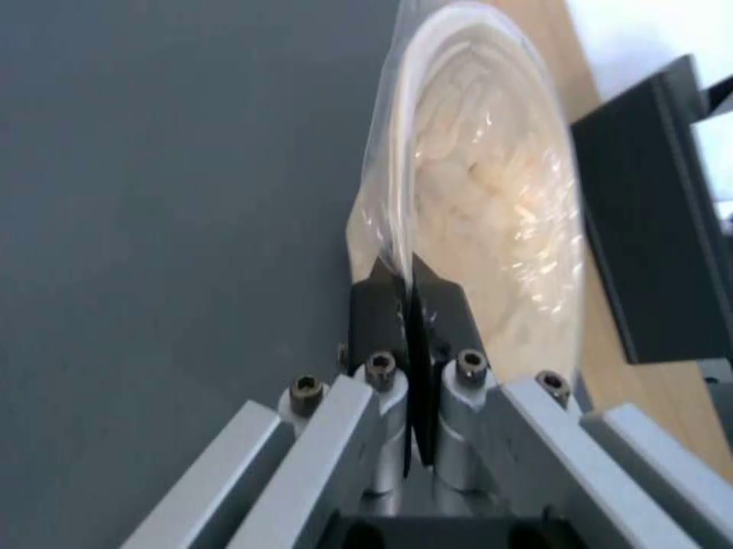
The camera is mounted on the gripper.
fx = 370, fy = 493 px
Measured from the camera, is the spot at [405, 284] farther than the spot at [56, 133]? True or false? False.
Is the spot at [79, 258] farther from the camera than the spot at [647, 222]? True or false? False.
So how far away from us is the spot at [455, 127] in this picture? Use millimeters. 176 millimeters.
need distance the spot at [308, 75] to the spot at [595, 79]
Use millimeters. 424 millimeters.
Work out how far the spot at [308, 75] is from the camera's viewpoint. Use millimeters. 227 millimeters.
What's the z-distance of the spot at [595, 79] from the camera? Use millimeters. 474 millimeters.
